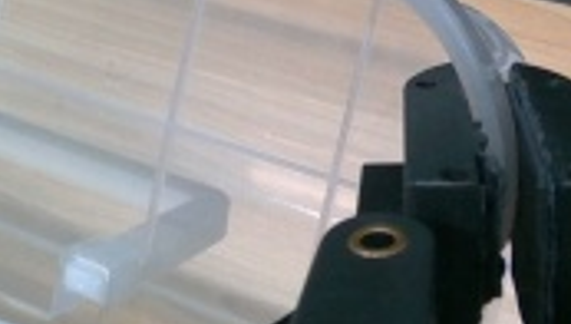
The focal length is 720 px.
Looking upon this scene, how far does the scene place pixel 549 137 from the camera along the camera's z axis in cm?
8.2

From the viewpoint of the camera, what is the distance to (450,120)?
9.1 centimetres

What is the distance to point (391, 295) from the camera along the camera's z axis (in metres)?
0.07

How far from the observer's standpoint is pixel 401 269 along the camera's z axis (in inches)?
2.68

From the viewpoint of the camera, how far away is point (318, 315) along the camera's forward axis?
2.52 inches

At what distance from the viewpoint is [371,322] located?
0.205ft
